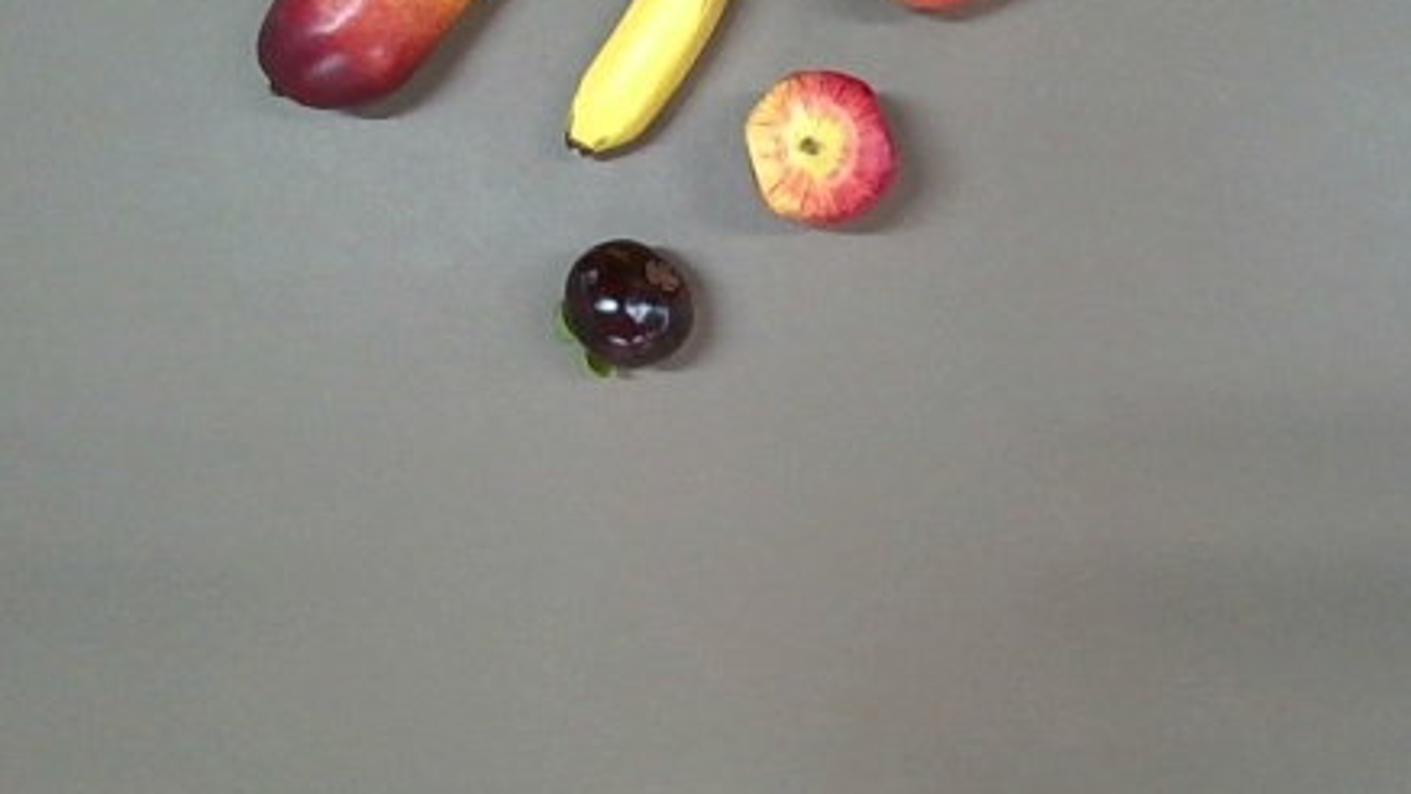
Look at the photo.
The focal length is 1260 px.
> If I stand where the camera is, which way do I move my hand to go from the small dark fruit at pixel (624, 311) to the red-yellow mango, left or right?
Left.
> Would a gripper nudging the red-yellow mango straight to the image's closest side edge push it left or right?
Left.
